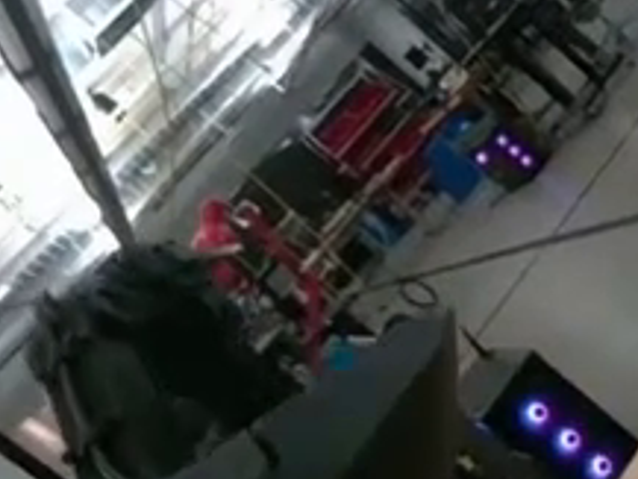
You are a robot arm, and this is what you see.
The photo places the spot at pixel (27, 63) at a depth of 13 ft.
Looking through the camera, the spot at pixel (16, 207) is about 17 ft away.
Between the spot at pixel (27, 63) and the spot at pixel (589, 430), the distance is 8 ft.
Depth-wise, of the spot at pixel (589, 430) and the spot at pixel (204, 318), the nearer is the spot at pixel (204, 318).
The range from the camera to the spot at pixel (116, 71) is 17 ft.
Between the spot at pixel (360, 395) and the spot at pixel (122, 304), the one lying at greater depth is the spot at pixel (122, 304).
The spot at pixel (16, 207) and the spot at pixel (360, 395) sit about 18 ft from each other.
